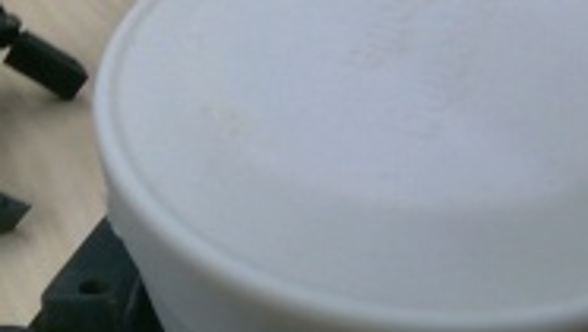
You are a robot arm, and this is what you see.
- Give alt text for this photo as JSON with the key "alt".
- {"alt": "Close-up of a round white object with a raised rim, with black parts and a pale wood-look surface behind it"}
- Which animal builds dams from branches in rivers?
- The beaver
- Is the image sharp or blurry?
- Blurry and soft
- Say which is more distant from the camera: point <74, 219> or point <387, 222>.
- point <74, 219>
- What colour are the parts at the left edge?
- Black
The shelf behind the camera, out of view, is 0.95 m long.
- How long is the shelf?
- The shelf is 0.95 m long.
